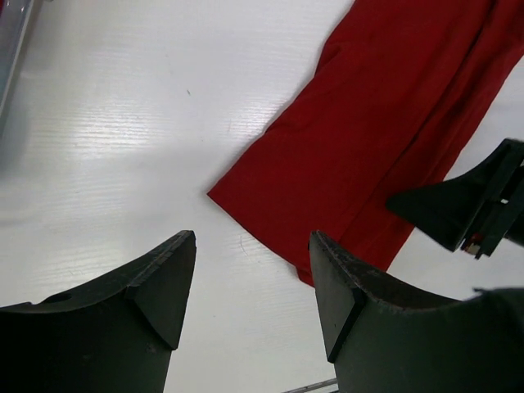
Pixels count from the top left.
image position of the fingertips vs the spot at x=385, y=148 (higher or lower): Lower.
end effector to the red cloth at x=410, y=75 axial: 25.2 cm.
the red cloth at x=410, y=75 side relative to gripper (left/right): Right.
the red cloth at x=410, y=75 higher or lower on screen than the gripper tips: Higher.
